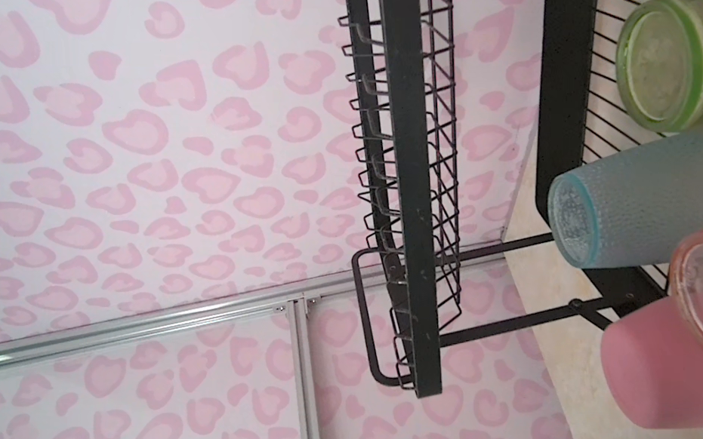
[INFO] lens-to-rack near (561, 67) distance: 18.2in.
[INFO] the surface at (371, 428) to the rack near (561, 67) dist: 24.4in.
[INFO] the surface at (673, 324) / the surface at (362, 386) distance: 25.9in.
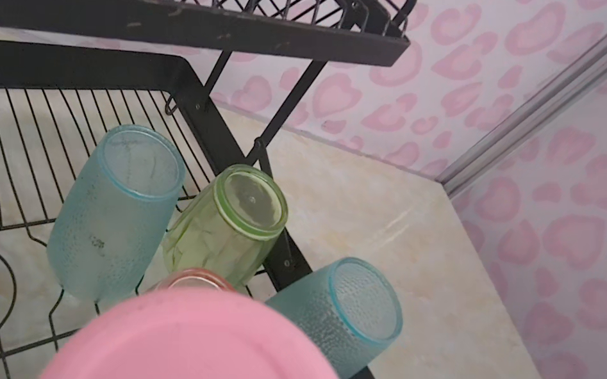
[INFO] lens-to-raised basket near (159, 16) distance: 6.4in.
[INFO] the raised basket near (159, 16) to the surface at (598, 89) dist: 28.6in.
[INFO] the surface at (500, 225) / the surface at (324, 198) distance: 13.6in.
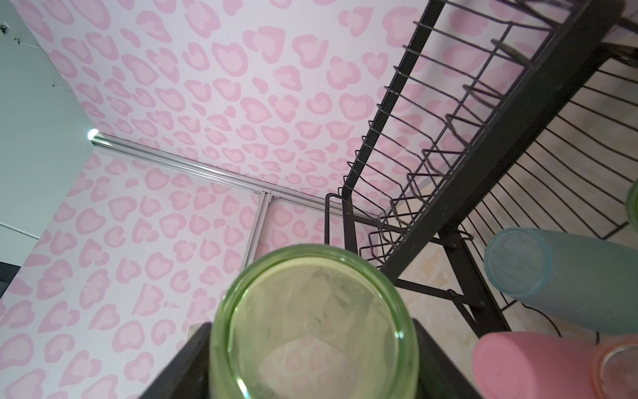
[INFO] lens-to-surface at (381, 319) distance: 3.1in.
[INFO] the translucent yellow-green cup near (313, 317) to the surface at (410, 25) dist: 16.9in.
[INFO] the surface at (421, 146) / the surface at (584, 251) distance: 15.6in.
